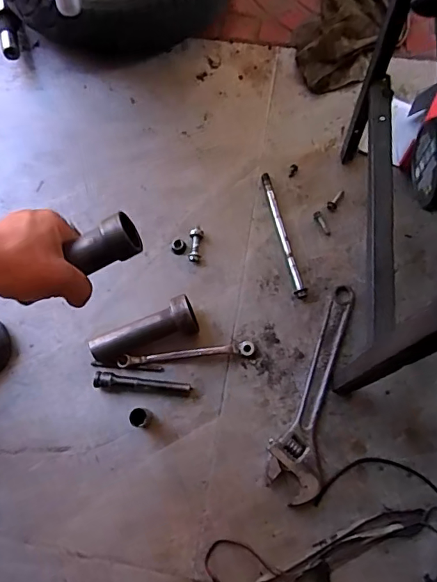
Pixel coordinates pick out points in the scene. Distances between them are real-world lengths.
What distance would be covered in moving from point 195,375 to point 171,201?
263 millimetres

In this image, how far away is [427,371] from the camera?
2.041ft

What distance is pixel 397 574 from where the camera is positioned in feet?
1.801

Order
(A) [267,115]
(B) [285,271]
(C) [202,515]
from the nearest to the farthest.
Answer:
(C) [202,515] → (B) [285,271] → (A) [267,115]

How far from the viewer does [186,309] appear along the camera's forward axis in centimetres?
60.3

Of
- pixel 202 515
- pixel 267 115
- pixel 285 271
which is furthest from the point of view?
pixel 267 115

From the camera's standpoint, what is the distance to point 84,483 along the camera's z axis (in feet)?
1.985

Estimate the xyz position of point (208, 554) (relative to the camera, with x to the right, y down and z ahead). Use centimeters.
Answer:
(-1.3, 32.2, 56.5)

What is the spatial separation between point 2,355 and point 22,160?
1.010 feet

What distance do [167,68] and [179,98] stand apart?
0.063 meters

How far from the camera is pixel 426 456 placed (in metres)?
0.593

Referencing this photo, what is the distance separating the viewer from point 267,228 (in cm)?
68.4

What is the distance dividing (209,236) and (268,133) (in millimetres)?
191

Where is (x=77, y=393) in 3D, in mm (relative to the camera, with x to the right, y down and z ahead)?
(-192, 139, 628)

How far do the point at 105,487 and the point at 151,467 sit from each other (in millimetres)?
66

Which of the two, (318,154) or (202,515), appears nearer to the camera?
(202,515)

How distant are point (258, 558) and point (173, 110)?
0.650 metres

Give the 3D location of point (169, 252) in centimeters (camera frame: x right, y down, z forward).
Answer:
(-7.2, -5.6, 67.8)

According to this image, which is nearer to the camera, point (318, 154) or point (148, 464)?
point (148, 464)

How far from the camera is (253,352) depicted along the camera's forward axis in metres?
0.632

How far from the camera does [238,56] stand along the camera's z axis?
770mm

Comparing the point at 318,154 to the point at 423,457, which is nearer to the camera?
the point at 423,457

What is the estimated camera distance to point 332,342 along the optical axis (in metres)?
0.624
